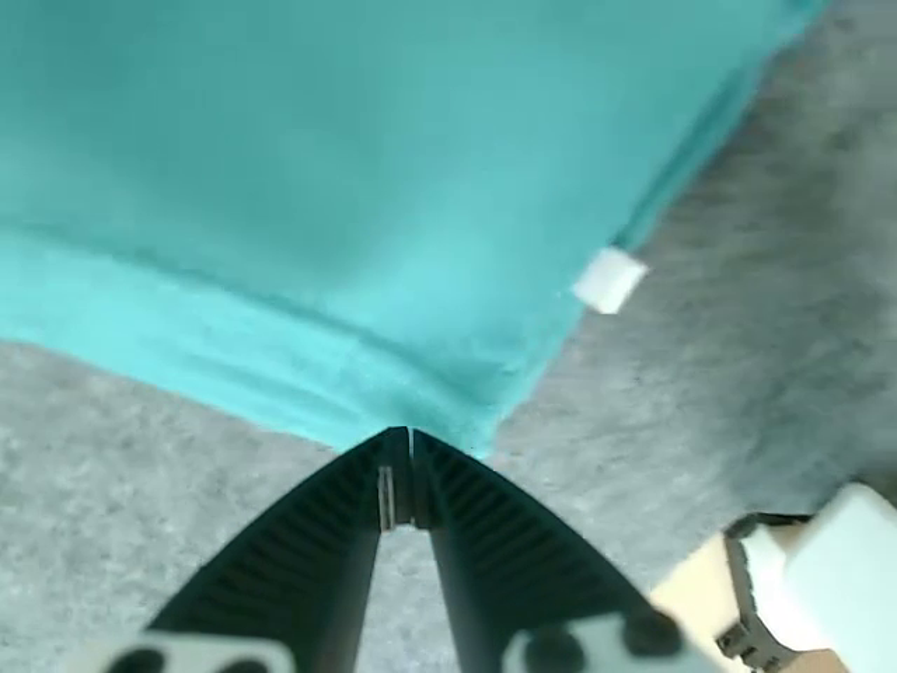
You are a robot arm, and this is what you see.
the small white tag est. width ... 1.4 centimeters
the teal cotton shirt at (349, 181) / the small white tag at (611, 276) distance ... 7.1 centimeters
camera range to the small white tag ... 16.5 centimeters
